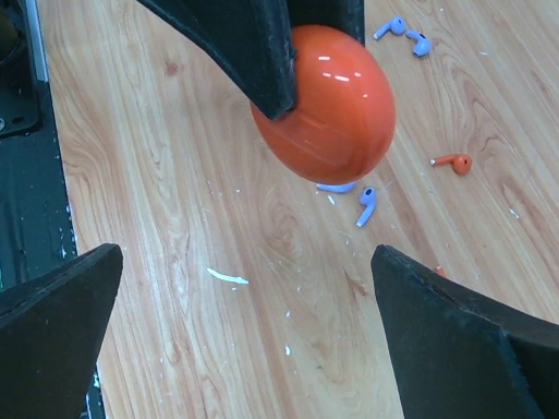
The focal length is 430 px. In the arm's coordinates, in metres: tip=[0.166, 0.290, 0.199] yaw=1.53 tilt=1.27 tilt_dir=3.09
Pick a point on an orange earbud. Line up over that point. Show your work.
Orange earbud: at (461, 162)
Where the gripper would land: (251, 322)
Error right in the picture: about 0.176 m
Error up in the picture: about 0.128 m
Picture right, in the arm's axes = (cos(yaw), sin(yaw)) = (cos(1.53), sin(1.53)) = (0.041, 0.999)
Picture up, in the arm's axes = (-sin(yaw), cos(yaw)) = (-0.999, 0.041)
Move = error right * picture right + error up * picture up = 0.176 * (0.041, 0.999) + 0.128 * (-0.999, 0.041) = (-0.121, 0.181) m
New position = tip + move = (0.166, 0.290) + (-0.121, 0.181) = (0.045, 0.471) m
Length of the move = sqrt((-0.121)^2 + 0.181^2) = 0.218 m
Lined up already (within 0.02 m)? 0.218 >= 0.02, so no
